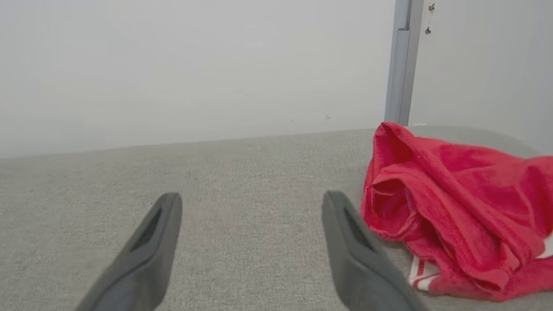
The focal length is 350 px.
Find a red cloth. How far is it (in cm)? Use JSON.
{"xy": [464, 201], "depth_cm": 23.6}
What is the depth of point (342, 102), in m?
0.642
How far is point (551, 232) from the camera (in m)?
0.231
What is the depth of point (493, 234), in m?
0.224
